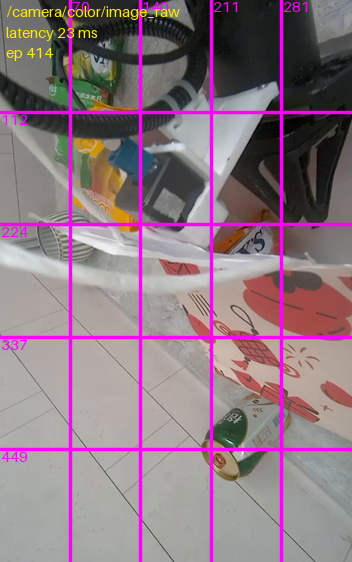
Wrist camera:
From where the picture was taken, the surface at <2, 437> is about 45cm away.
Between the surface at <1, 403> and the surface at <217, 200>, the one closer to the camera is the surface at <217, 200>.
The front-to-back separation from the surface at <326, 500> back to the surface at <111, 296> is 23cm.
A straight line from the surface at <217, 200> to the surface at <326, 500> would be 50cm long.
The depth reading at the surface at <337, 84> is 15cm.
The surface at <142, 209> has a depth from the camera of 14cm.
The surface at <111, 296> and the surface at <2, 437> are 31cm apart.
